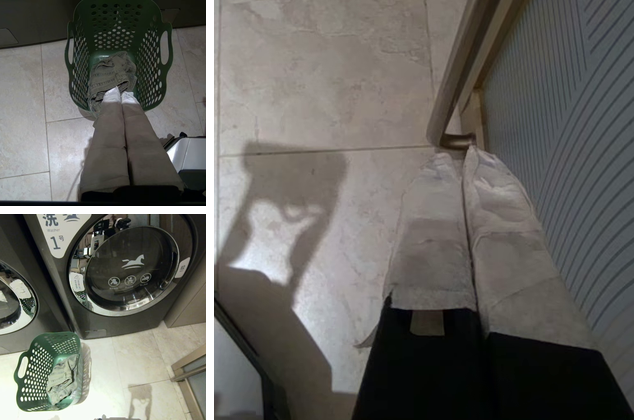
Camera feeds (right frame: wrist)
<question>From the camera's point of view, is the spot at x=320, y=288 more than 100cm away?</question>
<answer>nope</answer>
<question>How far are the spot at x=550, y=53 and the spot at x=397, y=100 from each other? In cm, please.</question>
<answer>Just about 41.0cm.</answer>
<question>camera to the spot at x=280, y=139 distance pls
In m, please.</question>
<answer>Estimated at 0.812m.</answer>
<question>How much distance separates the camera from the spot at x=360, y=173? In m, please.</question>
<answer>I'd estimate 0.815m.</answer>
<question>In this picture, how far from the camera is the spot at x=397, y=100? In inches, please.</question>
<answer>Estimated at 33.2in.</answer>
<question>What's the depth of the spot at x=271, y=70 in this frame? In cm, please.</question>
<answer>I'd say 83.1cm.</answer>
